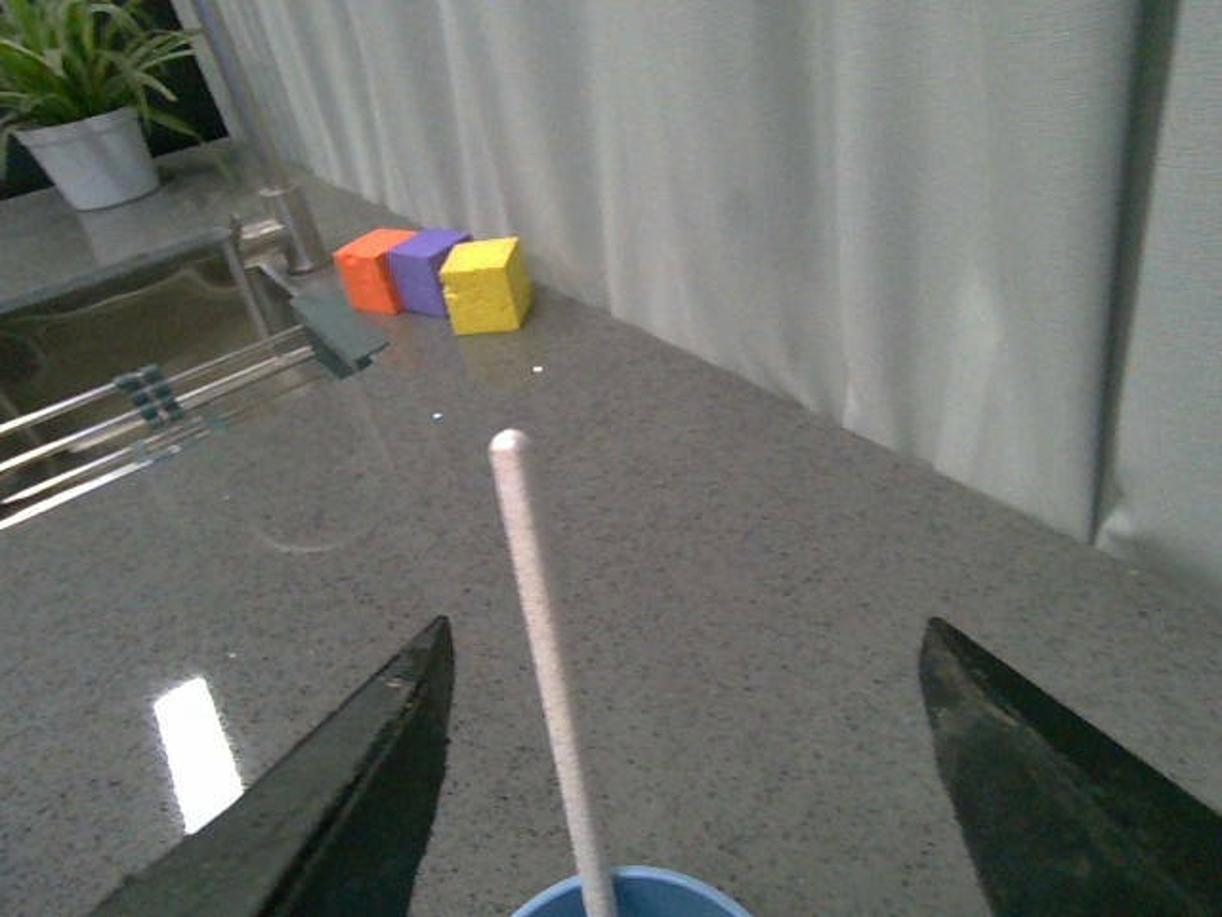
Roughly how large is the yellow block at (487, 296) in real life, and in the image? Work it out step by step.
Physical size ≈ 8.4 cm
Endpoints: (479, 240), (492, 331)
Size in the image = √((492 − 479)² + (331 − 240)²) = 92 px
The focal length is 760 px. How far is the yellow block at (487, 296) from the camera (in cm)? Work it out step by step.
Distance = focal length × physical size ÷ size in the image = 760 × 8.4 ÷ 92 = 69.4 cm
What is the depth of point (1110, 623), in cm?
33.9
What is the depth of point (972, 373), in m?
0.404
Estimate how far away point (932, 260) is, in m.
0.390
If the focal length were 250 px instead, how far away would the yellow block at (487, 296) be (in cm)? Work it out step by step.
Distance = focal length × physical size ÷ size in the image = 250 × 8.4 ÷ 92 = 22.8 cm
